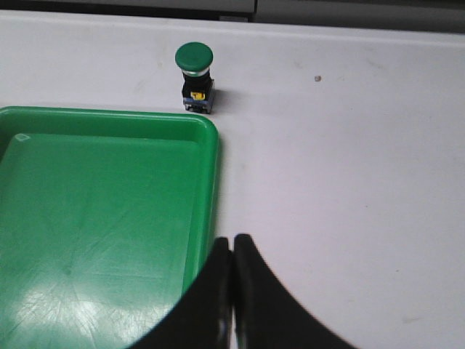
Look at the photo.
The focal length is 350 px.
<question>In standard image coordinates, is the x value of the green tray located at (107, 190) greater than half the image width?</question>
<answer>no</answer>
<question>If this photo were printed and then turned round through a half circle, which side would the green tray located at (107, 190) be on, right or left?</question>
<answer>right</answer>
